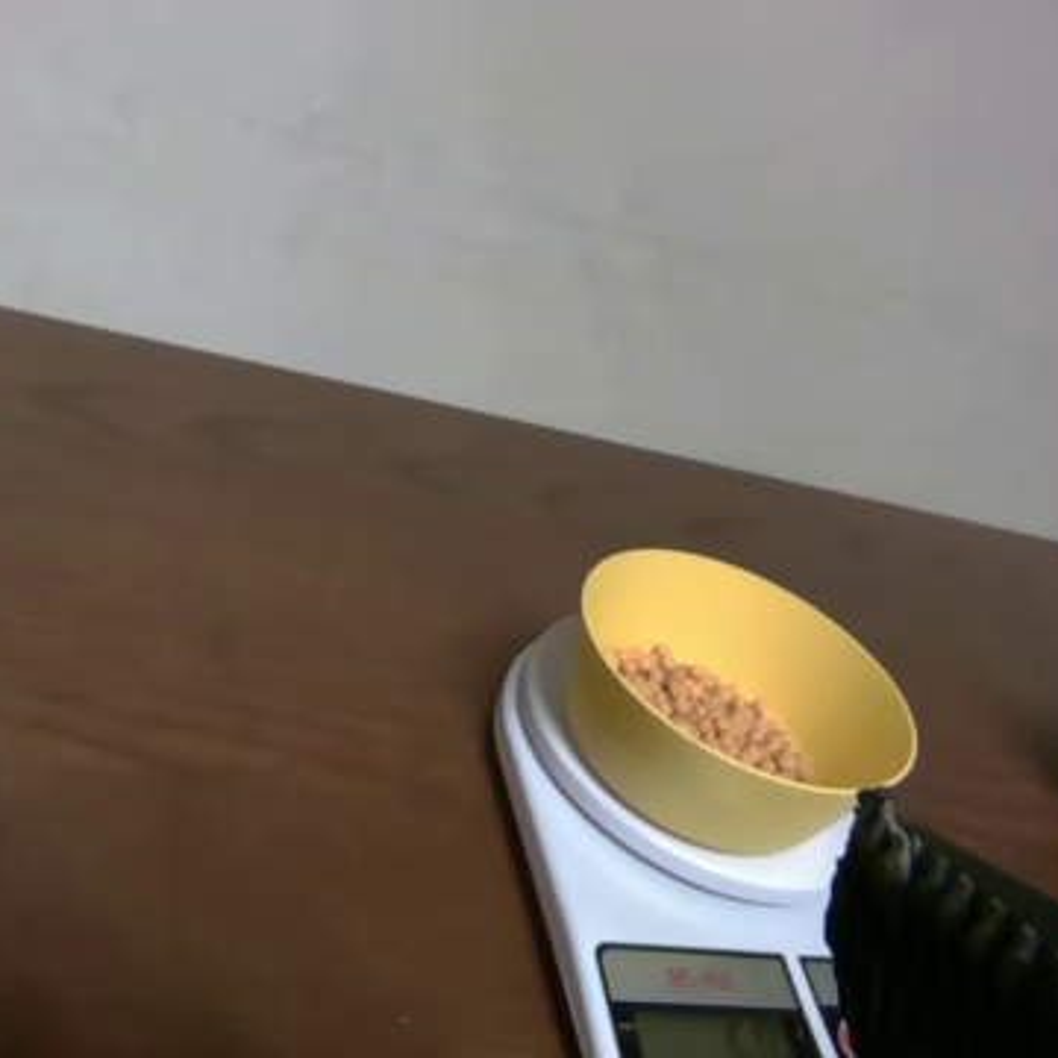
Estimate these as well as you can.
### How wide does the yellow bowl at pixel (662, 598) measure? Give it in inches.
Roughly 4.4 inches.

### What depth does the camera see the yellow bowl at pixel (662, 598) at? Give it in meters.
Roughly 0.369 meters.

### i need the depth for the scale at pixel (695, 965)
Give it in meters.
Roughly 0.285 meters.

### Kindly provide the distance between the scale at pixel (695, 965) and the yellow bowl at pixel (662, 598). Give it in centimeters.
Roughly 13.5 centimeters.

